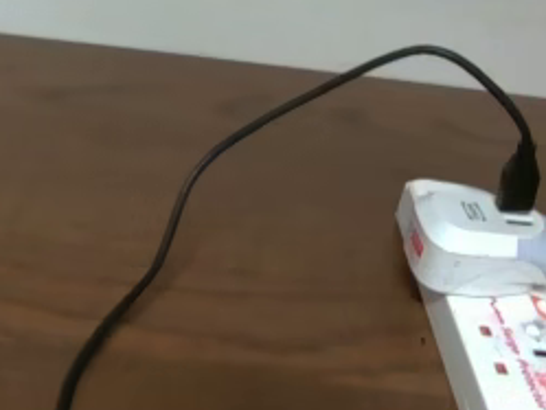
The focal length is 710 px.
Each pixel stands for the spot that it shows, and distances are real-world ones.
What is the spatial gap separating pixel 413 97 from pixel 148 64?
0.723ft

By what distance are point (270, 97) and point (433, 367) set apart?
278mm

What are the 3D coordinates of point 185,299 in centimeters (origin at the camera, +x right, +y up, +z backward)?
(-4.5, -4.7, -35.7)

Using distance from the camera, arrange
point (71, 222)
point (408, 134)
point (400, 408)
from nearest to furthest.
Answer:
1. point (400, 408)
2. point (71, 222)
3. point (408, 134)

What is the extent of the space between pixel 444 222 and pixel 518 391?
0.085m

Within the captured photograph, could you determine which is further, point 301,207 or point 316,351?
point 301,207

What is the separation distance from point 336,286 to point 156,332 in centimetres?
10.2

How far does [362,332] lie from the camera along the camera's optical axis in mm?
359

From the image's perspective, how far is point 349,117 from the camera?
21.67 inches

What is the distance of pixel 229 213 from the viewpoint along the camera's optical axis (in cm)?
42.3

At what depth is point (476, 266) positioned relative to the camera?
0.354 metres

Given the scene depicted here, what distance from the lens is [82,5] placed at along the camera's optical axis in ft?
1.915

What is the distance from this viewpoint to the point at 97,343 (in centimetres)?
32.2

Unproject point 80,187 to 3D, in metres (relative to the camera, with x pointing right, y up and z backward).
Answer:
(-0.118, 0.011, -0.423)

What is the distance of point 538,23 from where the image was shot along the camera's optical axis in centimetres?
61.2

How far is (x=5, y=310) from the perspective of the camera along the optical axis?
330mm

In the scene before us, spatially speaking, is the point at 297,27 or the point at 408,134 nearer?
the point at 408,134

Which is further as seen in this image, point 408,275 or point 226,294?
point 408,275

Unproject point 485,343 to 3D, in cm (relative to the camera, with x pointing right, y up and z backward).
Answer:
(9.5, -6.2, -33.8)

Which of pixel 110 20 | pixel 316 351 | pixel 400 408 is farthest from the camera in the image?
pixel 110 20

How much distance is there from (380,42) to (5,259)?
1.256ft

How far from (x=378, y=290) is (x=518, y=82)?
0.338 meters

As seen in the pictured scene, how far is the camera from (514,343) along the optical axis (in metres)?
0.339
